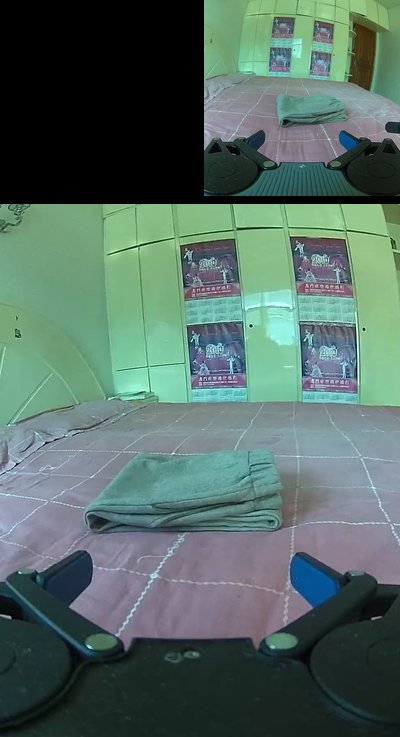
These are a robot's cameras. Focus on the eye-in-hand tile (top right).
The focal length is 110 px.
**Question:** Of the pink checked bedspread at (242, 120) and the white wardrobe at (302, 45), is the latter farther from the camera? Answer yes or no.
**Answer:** yes

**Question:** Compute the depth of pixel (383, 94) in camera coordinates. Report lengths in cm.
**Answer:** 225.6 cm.

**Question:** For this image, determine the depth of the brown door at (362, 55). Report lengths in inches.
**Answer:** The camera is 93.4 in from the brown door at (362, 55).

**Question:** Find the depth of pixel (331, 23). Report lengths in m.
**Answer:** I'd estimate 1.698 m.

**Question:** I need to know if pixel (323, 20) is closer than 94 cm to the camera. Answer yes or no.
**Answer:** no

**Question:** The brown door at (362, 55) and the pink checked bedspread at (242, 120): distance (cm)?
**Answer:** I'd say 285.2 cm.

